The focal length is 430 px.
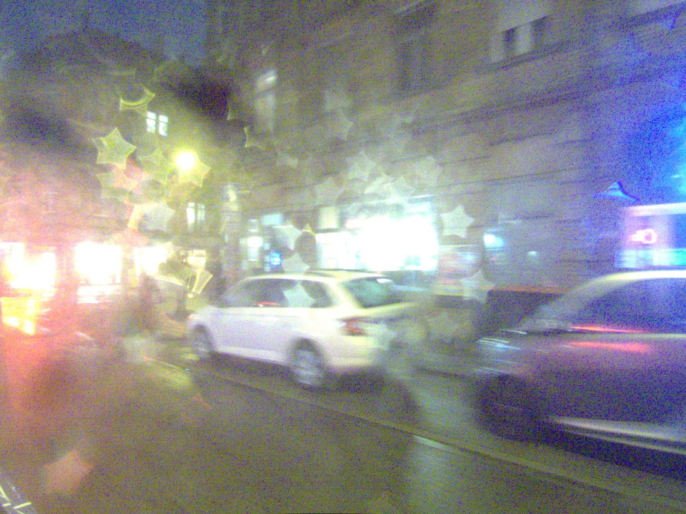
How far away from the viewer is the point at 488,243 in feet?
28.4

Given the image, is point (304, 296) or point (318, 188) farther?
point (318, 188)

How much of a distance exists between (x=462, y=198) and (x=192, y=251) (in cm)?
3196

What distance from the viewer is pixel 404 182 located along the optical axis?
998cm

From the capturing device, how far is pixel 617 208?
727cm

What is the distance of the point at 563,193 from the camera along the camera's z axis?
7.82 meters

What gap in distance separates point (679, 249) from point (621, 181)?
1337mm

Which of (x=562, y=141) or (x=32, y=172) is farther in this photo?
(x=32, y=172)

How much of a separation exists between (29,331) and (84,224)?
938 inches

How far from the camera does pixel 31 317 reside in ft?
40.8

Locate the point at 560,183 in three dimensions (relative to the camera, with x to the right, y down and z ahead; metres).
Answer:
(3.90, -1.29, 7.85)

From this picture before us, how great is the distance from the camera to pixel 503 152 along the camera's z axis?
856 centimetres

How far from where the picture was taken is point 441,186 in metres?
9.26

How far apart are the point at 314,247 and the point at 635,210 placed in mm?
7191

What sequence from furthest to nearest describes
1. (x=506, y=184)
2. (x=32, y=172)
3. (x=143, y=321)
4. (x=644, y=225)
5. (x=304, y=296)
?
(x=32, y=172) → (x=143, y=321) → (x=506, y=184) → (x=644, y=225) → (x=304, y=296)

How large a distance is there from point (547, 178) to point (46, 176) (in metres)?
33.0

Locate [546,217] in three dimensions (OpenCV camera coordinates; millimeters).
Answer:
(3751, -708, 8027)

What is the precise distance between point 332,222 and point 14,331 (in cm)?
819

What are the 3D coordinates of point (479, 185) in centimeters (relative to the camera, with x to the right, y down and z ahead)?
(275, -140, 875)

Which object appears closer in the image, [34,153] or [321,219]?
[321,219]

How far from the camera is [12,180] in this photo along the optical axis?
32.1 meters

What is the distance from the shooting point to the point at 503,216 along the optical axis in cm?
853

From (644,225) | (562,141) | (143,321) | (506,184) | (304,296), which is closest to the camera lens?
(304,296)
